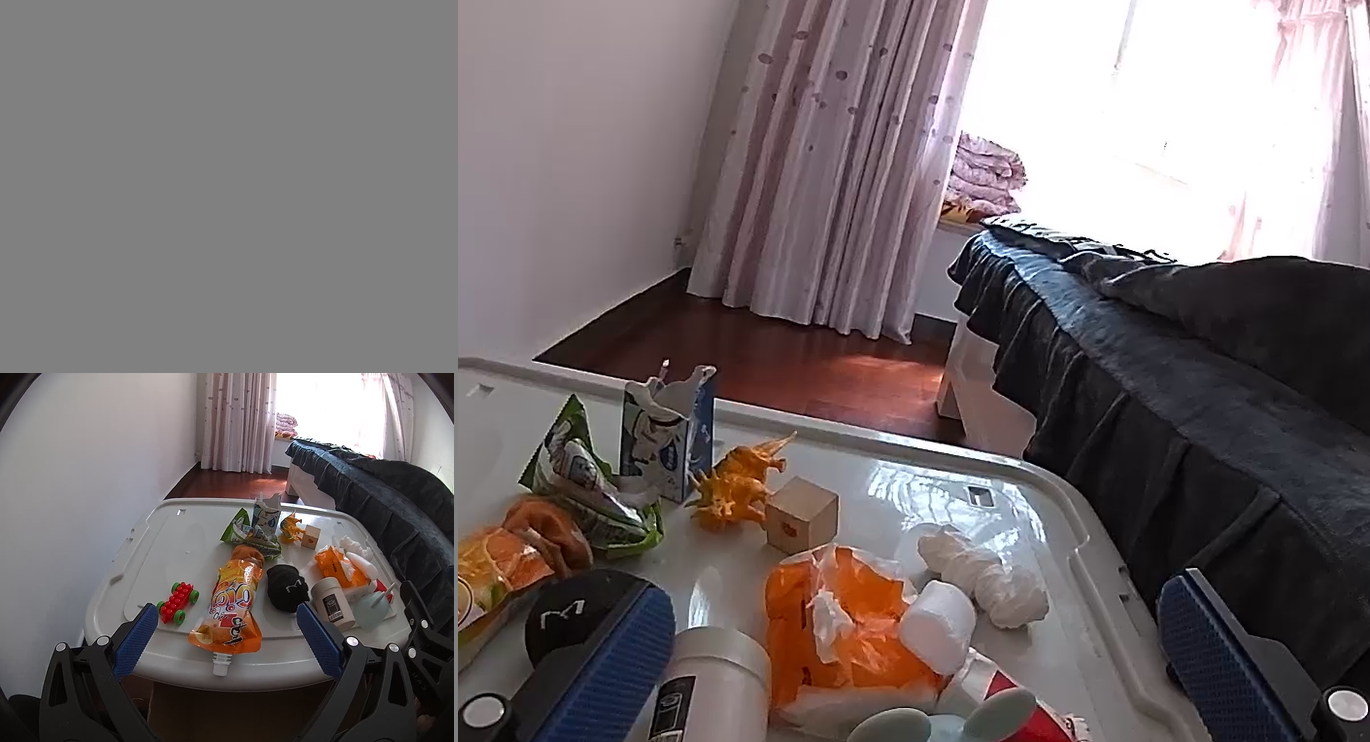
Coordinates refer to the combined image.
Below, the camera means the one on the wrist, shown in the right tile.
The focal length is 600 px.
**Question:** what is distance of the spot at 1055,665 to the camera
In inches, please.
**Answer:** Around 12.3 inches

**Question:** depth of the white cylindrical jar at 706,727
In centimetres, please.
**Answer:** Around 17.4 centimetres

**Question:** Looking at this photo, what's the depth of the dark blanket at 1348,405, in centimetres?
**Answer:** Around 42.4 centimetres

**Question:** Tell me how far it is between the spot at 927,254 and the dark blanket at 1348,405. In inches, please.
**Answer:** Around 68.1 inches

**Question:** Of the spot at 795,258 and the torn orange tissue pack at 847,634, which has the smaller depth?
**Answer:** The torn orange tissue pack at 847,634

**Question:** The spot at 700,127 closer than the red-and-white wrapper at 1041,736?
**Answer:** No

